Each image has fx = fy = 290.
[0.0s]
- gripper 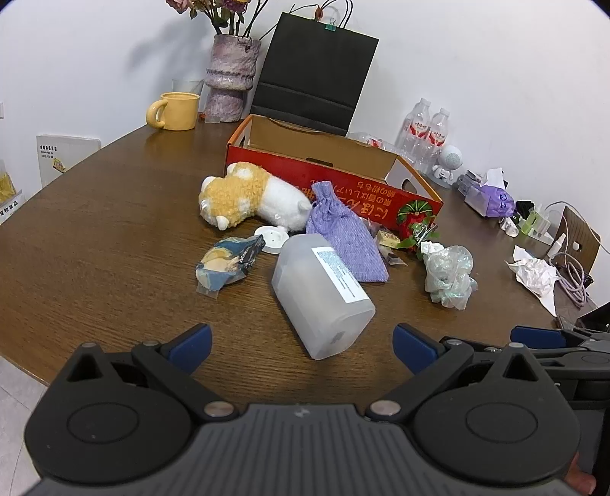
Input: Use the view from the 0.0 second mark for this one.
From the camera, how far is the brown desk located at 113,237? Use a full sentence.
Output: Looking through the camera, the brown desk located at 113,237 is about 257 mm away.
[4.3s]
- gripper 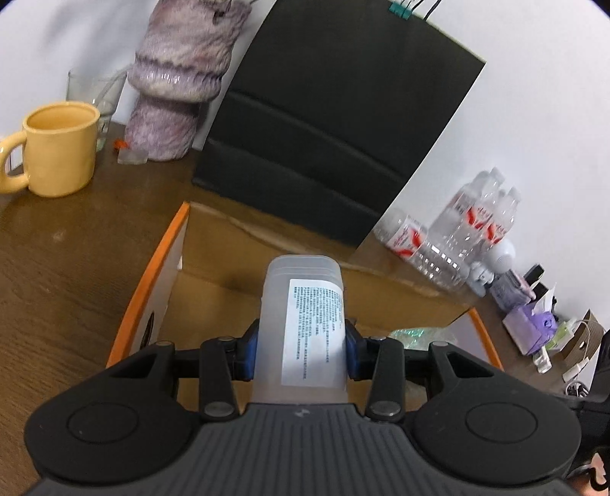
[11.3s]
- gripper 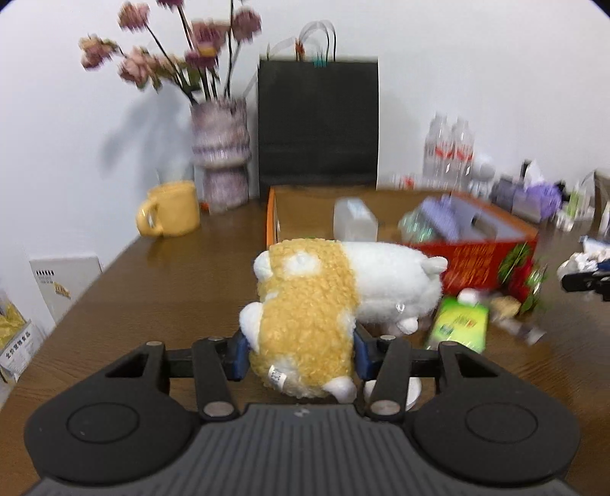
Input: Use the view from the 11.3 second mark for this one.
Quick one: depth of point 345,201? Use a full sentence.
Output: The camera sees point 345,201 at a depth of 386 mm.
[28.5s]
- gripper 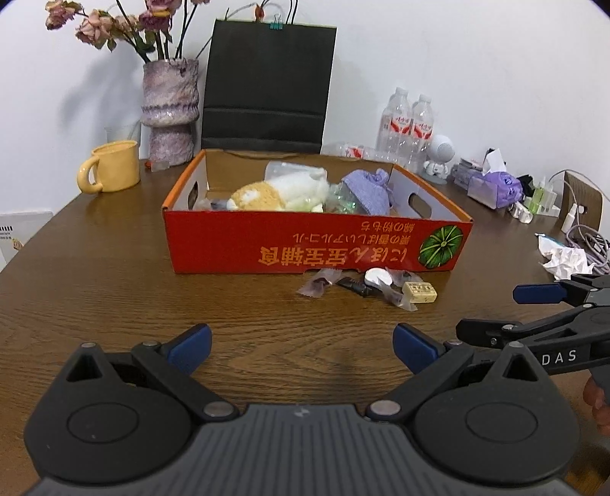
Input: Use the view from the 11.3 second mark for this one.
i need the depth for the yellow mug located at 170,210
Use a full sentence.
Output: The scene depth at the yellow mug located at 170,210 is 455 mm.
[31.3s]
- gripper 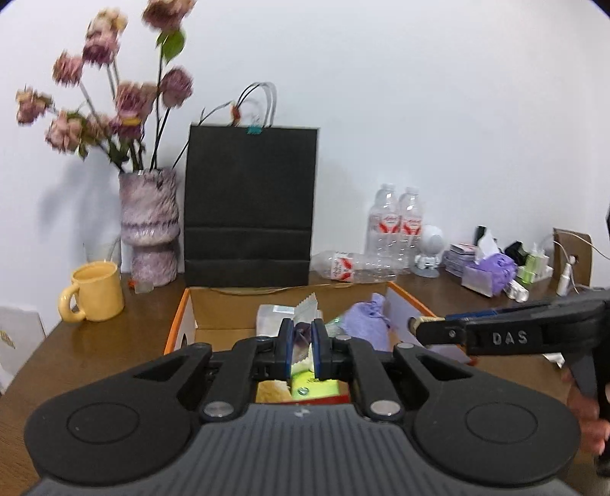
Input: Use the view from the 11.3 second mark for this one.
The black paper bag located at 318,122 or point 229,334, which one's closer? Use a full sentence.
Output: Depth-wise, of point 229,334 and the black paper bag located at 318,122, the nearer is point 229,334.
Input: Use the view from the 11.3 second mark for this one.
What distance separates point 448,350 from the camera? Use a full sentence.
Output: In camera coordinates, point 448,350 has a depth of 87 mm.
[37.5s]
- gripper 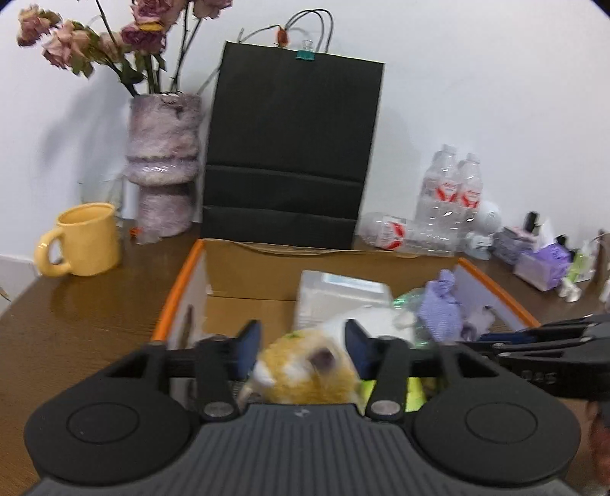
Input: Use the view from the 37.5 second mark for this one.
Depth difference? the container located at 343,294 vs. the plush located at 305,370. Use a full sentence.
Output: The extra depth of the container located at 343,294 over the plush located at 305,370 is 82 mm.
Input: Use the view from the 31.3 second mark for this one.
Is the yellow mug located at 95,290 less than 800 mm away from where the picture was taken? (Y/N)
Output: Y.
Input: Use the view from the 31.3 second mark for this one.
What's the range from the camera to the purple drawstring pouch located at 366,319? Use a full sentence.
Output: The purple drawstring pouch located at 366,319 lies at roughly 368 mm from the camera.
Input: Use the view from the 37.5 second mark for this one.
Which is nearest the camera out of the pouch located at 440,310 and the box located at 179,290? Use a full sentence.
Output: In the depth comparison of the pouch located at 440,310 and the box located at 179,290, the closer one is the box.
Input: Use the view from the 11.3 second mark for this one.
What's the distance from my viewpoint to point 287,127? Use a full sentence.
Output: Measured from the camera, point 287,127 is 540 mm away.
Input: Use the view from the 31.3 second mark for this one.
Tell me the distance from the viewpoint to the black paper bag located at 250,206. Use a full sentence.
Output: The distance from the camera to the black paper bag located at 250,206 is 531 mm.
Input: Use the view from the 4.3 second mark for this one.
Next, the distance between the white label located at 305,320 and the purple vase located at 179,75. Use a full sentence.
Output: The real-world distance between the white label located at 305,320 and the purple vase located at 179,75 is approximately 313 mm.
